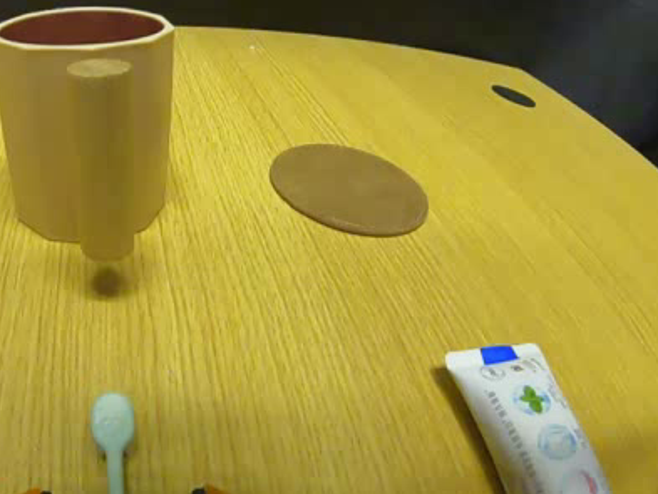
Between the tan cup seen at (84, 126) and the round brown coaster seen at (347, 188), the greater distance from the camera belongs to the round brown coaster.
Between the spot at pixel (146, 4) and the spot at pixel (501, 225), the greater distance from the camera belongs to the spot at pixel (146, 4).
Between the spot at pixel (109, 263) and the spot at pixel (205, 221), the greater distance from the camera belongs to the spot at pixel (205, 221).
